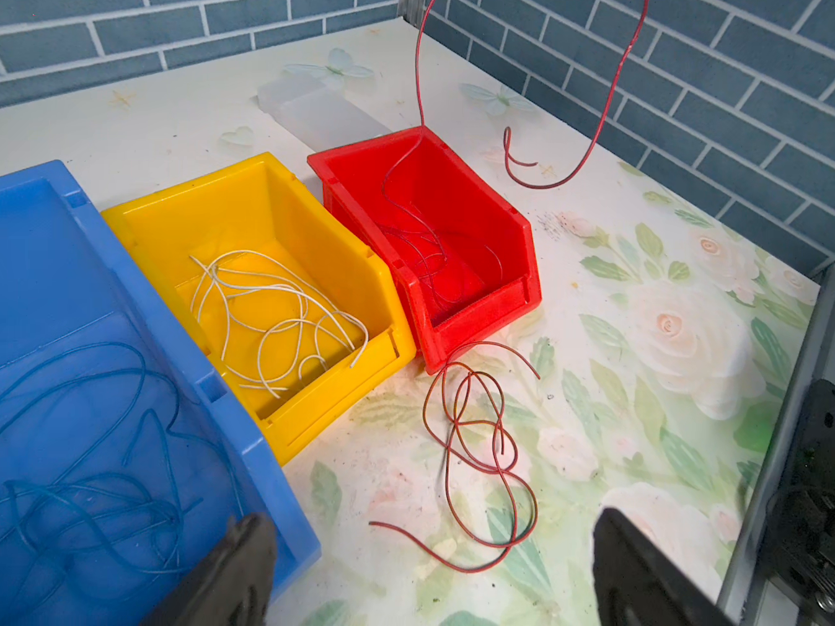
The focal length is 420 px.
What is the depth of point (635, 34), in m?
0.534
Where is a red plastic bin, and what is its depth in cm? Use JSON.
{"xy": [467, 278], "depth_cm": 37.7}
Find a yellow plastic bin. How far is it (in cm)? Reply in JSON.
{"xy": [248, 206], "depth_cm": 32.2}
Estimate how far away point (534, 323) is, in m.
0.362
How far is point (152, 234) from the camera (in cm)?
27.5
